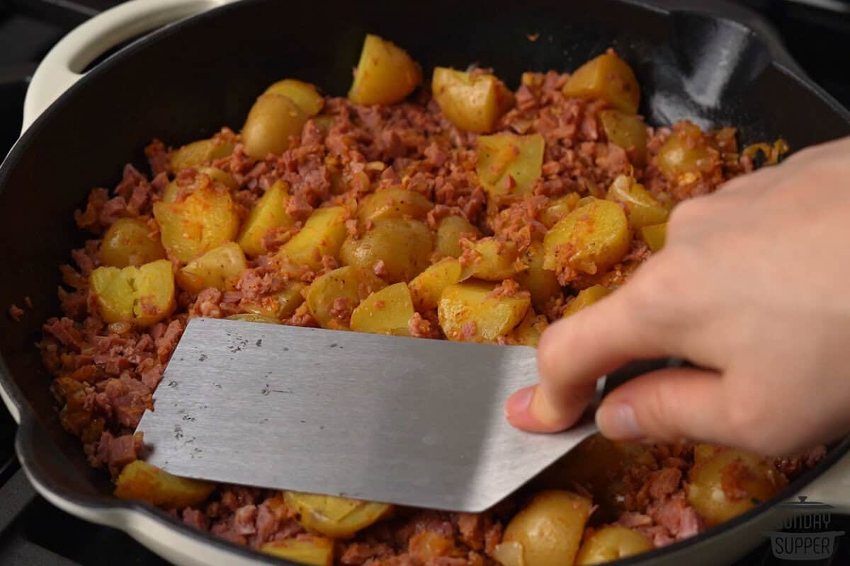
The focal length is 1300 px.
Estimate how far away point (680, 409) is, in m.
0.350
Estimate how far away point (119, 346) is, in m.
0.485
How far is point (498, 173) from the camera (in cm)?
54.7
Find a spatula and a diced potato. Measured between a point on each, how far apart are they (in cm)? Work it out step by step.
Spatula: pixel (347, 416), depth ~ 44.2 cm
Diced potato: pixel (335, 513), depth ~ 42.3 cm
Difference in the image plane ~ 3.0 cm
Depth difference = 44.2 - 42.3 = 1.9 cm
Total distance = sqrt(difference in the image plane**2 + depth difference**2) = sqrt(3.0**2 + 1.9**2) = 3.6 cm
